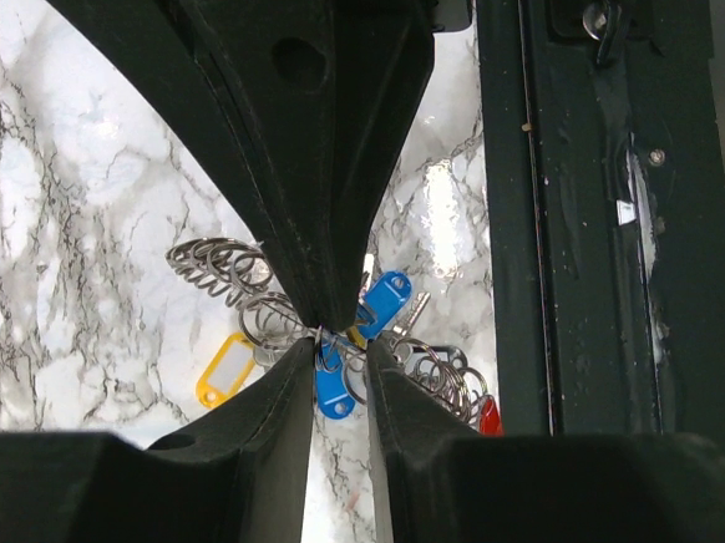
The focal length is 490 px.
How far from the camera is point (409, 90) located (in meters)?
0.125

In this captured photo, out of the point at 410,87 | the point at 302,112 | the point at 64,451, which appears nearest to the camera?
the point at 64,451

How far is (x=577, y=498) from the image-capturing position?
3.1 centimetres

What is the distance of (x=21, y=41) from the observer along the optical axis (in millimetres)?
311

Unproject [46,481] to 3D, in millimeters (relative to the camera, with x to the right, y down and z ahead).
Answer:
(-21, 14, 31)

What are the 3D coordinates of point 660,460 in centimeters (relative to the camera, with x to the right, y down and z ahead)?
(2.0, 1.3, 3.2)

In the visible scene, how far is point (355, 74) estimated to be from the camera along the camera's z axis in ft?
0.351

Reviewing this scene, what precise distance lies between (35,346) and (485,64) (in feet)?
1.108

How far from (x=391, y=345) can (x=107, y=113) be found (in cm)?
22.9

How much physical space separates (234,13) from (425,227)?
0.246 m

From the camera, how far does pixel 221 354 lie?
11.34 inches

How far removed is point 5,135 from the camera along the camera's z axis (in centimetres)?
30.1

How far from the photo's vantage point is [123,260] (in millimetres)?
293

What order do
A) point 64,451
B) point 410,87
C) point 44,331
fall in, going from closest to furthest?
point 64,451 < point 410,87 < point 44,331

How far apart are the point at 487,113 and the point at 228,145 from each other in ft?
0.903

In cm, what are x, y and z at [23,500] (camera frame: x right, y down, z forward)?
(-2.2, 1.5, 3.0)

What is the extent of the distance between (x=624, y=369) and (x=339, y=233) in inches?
10.36

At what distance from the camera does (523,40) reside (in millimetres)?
342

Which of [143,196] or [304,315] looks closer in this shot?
[304,315]

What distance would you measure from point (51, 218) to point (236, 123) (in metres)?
0.264

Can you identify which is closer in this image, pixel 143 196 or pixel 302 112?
pixel 302 112

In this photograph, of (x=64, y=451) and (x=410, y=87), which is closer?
(x=64, y=451)

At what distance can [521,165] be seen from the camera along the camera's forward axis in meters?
0.333
